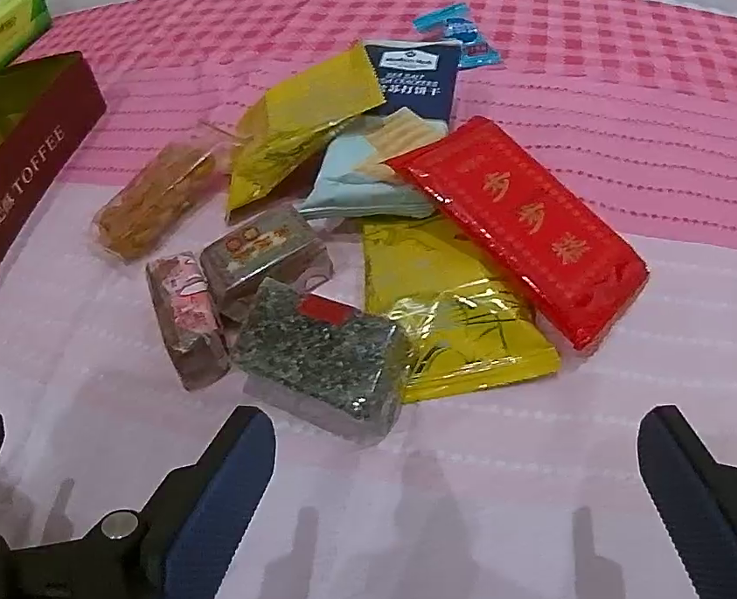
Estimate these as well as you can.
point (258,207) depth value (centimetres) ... 27
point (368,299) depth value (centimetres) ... 22
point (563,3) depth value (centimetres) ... 38
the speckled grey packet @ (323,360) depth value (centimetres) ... 18
